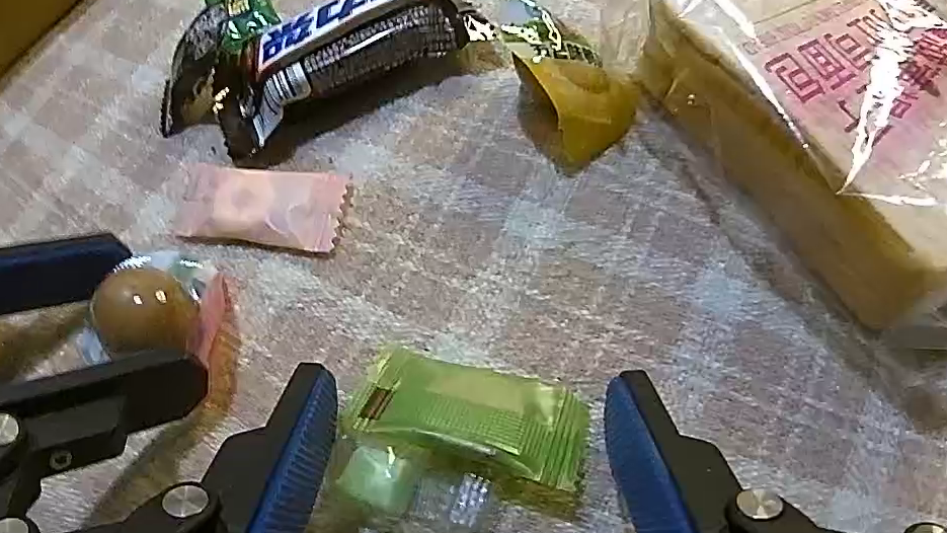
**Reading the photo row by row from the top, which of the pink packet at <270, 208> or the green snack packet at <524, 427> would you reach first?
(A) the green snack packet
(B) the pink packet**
B

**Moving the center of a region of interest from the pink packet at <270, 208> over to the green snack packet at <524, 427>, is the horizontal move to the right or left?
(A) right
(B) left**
A

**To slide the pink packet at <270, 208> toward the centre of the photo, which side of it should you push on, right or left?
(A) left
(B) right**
A

